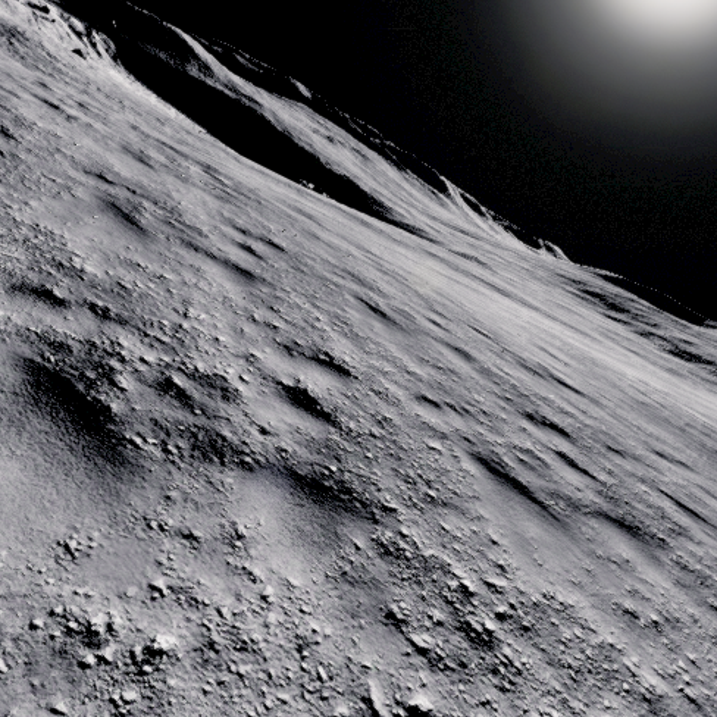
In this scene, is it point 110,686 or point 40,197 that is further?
point 40,197

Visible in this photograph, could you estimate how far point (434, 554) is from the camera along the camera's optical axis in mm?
3405

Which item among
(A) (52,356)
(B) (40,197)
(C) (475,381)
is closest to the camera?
(A) (52,356)

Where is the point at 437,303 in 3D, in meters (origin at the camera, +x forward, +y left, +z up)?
(11.68, -1.95, 1.36)

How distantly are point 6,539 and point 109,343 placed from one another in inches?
75.2

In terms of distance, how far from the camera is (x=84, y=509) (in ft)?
7.86

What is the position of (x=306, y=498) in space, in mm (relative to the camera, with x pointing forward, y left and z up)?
(3271, 365, -983)

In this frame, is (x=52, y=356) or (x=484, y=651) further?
(x=52, y=356)

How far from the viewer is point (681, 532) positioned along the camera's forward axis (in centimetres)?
612

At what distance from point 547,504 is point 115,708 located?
4.35 m

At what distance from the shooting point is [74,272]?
438 cm

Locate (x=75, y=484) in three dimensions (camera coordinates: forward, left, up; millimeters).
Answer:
(2494, 1504, -670)

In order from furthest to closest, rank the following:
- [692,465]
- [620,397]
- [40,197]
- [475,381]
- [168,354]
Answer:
1. [620,397]
2. [692,465]
3. [475,381]
4. [40,197]
5. [168,354]

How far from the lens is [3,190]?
512cm

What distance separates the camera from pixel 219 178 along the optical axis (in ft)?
40.9

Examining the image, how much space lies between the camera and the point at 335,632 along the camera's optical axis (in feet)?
8.15

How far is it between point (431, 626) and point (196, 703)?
146 cm

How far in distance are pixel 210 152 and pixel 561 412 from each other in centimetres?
4406

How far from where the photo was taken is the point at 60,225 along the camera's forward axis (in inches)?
200

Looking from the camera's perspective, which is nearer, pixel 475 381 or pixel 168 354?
pixel 168 354

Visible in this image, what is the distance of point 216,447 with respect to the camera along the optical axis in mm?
3278

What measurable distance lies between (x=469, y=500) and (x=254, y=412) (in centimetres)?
210

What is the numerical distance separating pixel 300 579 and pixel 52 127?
893 cm
